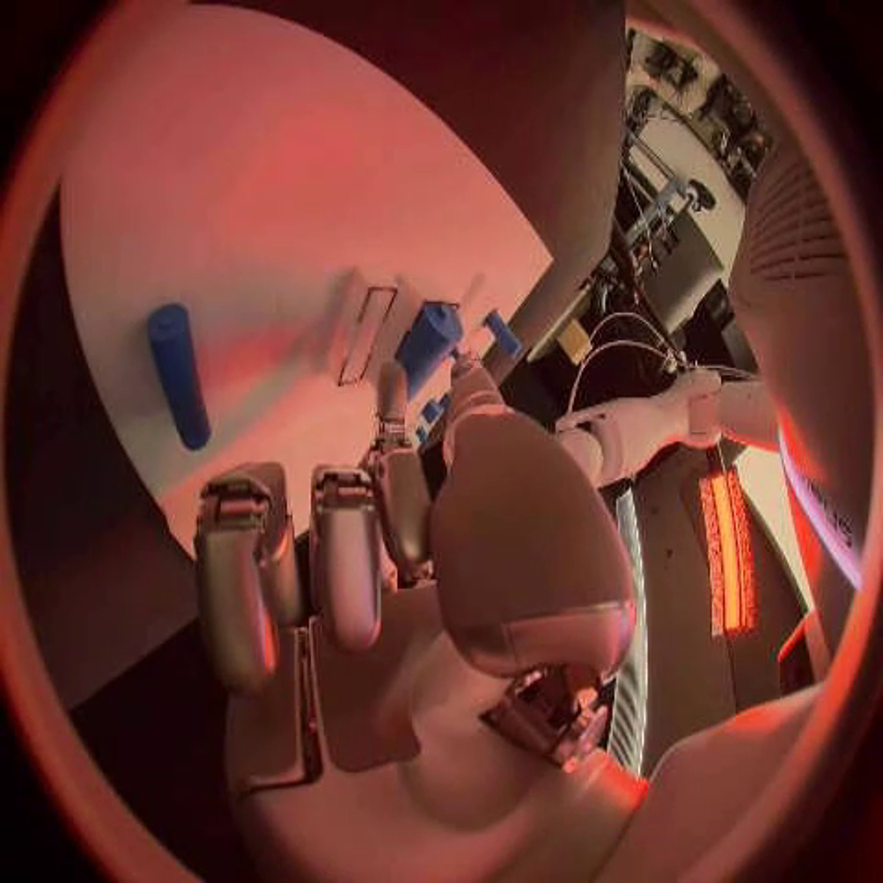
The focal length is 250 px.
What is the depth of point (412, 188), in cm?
9.0
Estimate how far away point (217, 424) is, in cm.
9.6
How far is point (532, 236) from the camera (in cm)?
19.5
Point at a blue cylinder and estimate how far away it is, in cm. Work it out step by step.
Location: (436, 330)
Edges: (405, 336), (442, 358)
Size in the image = √((442 − 405)² + (358 − 336)²) = 43 px
Actual size ≈ 2.5 cm
Distance = focal length × actual size / size in the image = 250 × 2.5 / 43 = 14.5 cm
